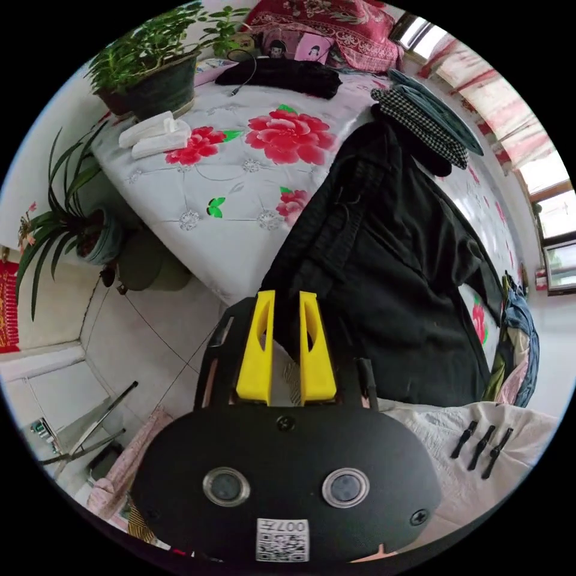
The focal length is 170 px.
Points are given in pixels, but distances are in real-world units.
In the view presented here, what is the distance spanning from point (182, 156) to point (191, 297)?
1073 mm

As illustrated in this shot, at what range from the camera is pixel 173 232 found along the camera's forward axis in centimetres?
25.0

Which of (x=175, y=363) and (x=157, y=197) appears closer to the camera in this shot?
(x=157, y=197)

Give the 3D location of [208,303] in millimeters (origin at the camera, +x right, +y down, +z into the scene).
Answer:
(-598, 77, 1153)

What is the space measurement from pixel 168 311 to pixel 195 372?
0.521 metres

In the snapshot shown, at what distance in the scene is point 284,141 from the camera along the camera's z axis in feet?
0.966

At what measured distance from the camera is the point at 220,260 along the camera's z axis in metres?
0.259

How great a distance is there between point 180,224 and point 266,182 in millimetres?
175

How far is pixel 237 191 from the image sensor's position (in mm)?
269

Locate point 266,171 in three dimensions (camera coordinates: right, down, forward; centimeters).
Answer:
(-4.8, -23.8, 28.3)

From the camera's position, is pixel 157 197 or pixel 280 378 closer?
pixel 157 197

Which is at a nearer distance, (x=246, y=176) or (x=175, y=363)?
(x=246, y=176)

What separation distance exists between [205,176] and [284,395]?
1.312 metres

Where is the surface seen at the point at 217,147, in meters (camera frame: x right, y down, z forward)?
(-0.160, -0.319, 0.268)

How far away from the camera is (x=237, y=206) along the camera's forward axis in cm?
26.6

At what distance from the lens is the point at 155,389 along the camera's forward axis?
1026 millimetres

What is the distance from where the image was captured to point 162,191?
240 mm

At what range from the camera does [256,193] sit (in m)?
0.275

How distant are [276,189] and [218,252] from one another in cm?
15.9

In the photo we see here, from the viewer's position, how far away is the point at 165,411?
3.353 ft

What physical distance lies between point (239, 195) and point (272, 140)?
0.178 metres
